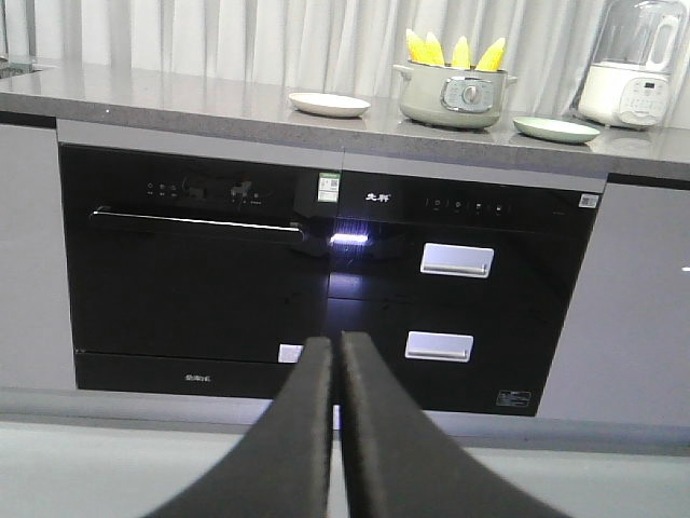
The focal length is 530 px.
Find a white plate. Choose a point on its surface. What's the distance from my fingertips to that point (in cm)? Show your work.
Where the fingertips would meet: at (336, 370), depth ≈ 12.0 cm
White plate: at (350, 107), depth ≈ 121.6 cm
Forward = object depth - fingertip depth = 121.6 - 12.0 = 109.6 cm
Right of the fingertips ≈ 3.5 cm
Down from the fingertips ≈ -32.5 cm
Distance = sqrt(forward^2 + right^2 + down^2) = sqrt(109.6^2 + 3.5^2 + (-32.5)^2) = 114.4 cm
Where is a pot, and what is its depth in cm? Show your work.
Position in the image: (442, 96)
Edge pixels: (403, 91), (503, 101)
Size in pixels = sqrt((503 - 403)^2 + (101 - 91)^2) = 100 px
Actual size ≈ 23.0 cm
Distance from the camera = focal length * actual size / size in pixels = 530 * 23.0 / 100 = 121.9 cm
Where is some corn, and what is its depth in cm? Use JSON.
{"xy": [492, 58], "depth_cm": 129.5}
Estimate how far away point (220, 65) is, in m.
1.671
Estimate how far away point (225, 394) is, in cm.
136.5
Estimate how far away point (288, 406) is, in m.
0.087
